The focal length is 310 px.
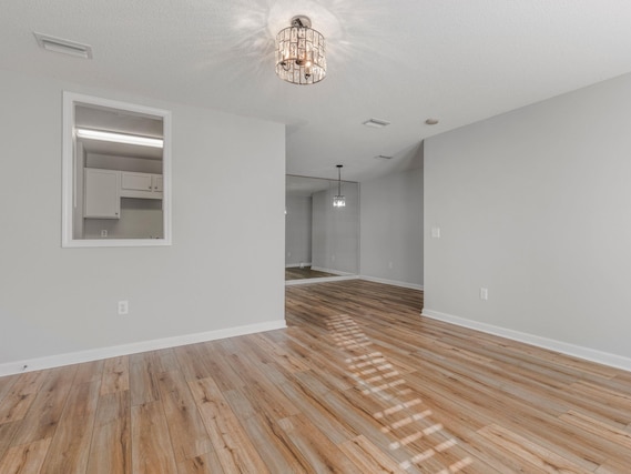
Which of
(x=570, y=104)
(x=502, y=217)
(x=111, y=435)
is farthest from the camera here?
(x=502, y=217)

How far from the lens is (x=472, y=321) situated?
12.0 feet

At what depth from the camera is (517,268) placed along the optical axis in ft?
10.7

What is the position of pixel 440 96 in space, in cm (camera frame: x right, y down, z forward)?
(122, -136, 298)

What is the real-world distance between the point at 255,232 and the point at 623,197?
350 centimetres

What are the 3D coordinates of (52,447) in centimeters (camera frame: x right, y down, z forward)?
(-136, 109, 168)

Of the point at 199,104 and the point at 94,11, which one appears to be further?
the point at 199,104

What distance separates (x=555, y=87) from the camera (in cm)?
274

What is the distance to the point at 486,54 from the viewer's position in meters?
2.28

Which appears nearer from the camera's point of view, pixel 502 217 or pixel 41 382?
pixel 41 382

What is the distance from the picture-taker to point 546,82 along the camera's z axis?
2.67m

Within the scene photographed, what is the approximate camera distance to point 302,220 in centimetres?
742

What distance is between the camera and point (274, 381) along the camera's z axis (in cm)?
238

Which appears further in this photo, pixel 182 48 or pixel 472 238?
pixel 472 238

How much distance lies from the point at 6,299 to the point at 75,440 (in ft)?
5.26

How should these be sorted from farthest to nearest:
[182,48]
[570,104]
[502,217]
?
[502,217] → [570,104] → [182,48]

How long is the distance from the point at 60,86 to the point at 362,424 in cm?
358

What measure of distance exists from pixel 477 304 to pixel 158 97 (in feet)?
13.5

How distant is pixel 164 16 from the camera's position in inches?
77.1

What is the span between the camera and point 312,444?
65.2 inches

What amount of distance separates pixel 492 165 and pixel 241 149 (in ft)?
9.46

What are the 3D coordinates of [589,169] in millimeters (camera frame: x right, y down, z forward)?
(2483, -612, 2729)

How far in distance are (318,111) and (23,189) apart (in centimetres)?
274
